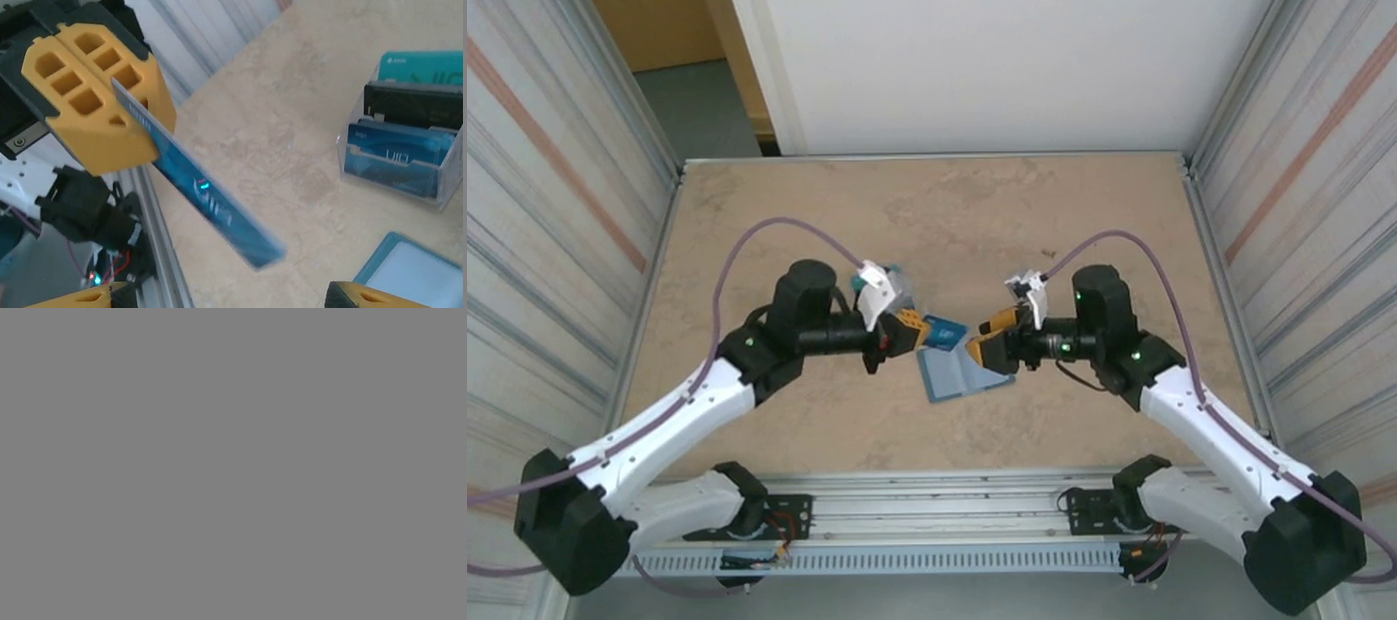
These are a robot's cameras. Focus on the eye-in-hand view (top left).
From the wrist camera view, is the card holder near 426,272 on the gripper's left side? (Y/N)
Answer: N
What's the distance from the claw tips to the blue credit card near 206,195? Use cm.
Answer: approx. 4.2 cm
Tell me the along-axis distance from the gripper's tips to the card holder near 426,272. Use cm.
Answer: approx. 12.6 cm
